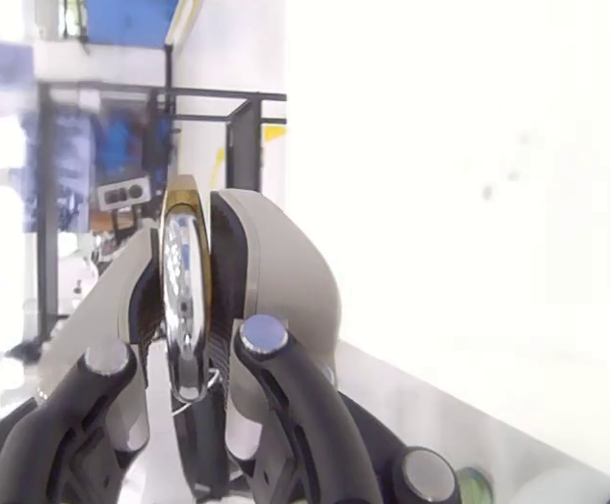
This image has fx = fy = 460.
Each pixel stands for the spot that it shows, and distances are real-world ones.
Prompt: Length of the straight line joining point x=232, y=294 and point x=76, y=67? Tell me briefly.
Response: Just about 206.6 in.

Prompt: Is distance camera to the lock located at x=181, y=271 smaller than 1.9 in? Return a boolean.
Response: False

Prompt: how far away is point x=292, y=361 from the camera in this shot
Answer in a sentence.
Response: It's roughly 3.4 in from the lens.

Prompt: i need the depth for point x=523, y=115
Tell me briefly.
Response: Approximately 13.8 in.

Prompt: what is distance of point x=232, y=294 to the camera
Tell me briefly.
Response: 4.1 in from the camera.

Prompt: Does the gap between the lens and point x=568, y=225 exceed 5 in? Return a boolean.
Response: True

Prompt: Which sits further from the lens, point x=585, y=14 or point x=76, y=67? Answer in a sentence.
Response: That's point x=76, y=67.

